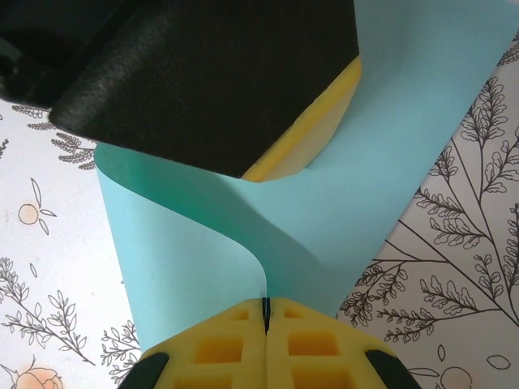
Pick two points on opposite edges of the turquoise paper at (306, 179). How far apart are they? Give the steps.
Physical span ≈ 13.4 cm
Opposite edges: (125, 280), (484, 80)
Span in the image = √((484 - 125)² + (280 - 80)²) = 411 px
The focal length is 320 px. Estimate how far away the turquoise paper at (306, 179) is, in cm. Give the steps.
Distance from the camera = focal length · physical span / span in the image = 320 · 13.4 / 411 = 10.4 cm
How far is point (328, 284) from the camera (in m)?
0.103
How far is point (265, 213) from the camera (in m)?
0.106
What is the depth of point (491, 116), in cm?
9.9
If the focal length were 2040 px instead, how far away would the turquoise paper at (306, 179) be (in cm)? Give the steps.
Distance from the camera = focal length · physical span / span in the image = 2040 · 13.4 / 411 = 66.5 cm
